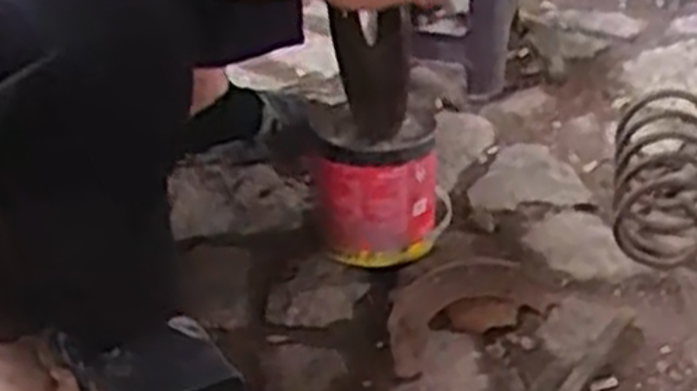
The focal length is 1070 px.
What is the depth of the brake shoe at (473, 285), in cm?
124.0
